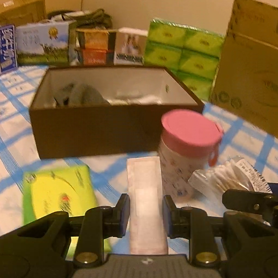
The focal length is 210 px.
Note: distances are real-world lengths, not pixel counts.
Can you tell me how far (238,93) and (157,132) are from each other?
0.376 m

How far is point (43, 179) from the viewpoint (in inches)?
9.75

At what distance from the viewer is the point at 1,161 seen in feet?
1.196

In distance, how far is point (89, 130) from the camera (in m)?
0.370

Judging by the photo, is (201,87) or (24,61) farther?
(24,61)

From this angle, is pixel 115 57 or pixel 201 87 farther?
pixel 115 57

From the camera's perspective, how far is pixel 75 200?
231 mm

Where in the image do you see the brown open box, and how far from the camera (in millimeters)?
[98,129], 374 millimeters

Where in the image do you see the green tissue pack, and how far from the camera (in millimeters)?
(58,192), 235 millimeters

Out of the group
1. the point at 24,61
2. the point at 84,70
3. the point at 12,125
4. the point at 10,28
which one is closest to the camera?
the point at 12,125

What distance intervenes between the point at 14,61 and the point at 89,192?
0.866m

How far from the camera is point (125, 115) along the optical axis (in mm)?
368

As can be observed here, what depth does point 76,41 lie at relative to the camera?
32.56 inches

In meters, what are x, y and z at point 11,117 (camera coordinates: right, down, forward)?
(-0.360, -0.065, 0.495)

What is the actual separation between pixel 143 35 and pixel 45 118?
532 mm

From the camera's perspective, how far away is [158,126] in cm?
40.3

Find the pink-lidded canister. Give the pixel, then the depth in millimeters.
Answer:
[190,145], 272 millimeters

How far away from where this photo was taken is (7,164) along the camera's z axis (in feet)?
1.184

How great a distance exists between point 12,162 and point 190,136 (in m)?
0.353

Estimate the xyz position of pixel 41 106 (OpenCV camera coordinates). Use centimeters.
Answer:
(-21.8, -7.5, 41.7)
